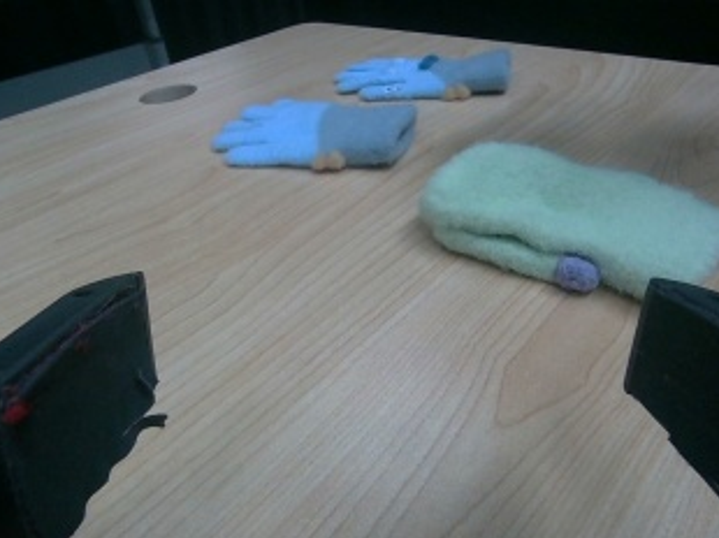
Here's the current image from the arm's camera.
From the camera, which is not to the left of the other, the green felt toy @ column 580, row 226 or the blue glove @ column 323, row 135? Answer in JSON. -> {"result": "the green felt toy"}
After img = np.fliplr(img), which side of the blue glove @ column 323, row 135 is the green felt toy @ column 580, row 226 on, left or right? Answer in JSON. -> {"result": "left"}
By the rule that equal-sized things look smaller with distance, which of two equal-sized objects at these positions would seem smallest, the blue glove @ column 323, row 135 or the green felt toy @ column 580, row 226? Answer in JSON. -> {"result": "the blue glove"}
